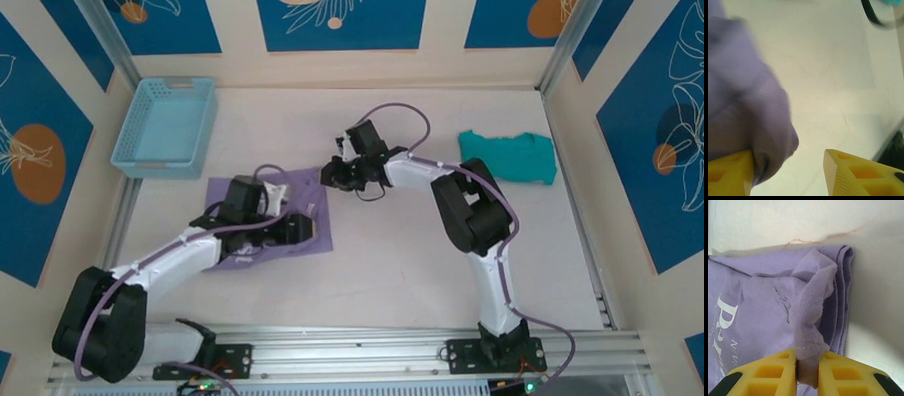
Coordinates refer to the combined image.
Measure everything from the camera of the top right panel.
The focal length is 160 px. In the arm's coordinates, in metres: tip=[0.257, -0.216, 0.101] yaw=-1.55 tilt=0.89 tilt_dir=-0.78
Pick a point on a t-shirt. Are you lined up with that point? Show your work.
T-shirt: pixel (716, 102)
Spot straight below the gripper: (731, 141)
Offset right in the image ≈ -0.034 m
Offset up in the image ≈ 0.033 m
Image right, in the arm's axes = (cos(yaw), sin(yaw)) = (cos(-1.55), sin(-1.55)) = (0.021, -1.000)
Image up, in the arm's axes = (-sin(yaw), cos(yaw)) = (1.000, 0.021)
Move = offset right · image right + offset up · image up = -0.034 · (0.021, -1.000) + 0.033 · (1.000, 0.021) = (0.032, 0.035) m
Target = tip + move = (0.257, -0.216) + (0.032, 0.035) = (0.289, -0.181) m
Length of the move = √(0.032² + 0.035²) = 0.047 m
Lined up (within 0.02 m)? 0.047 ≥ 0.02, so no
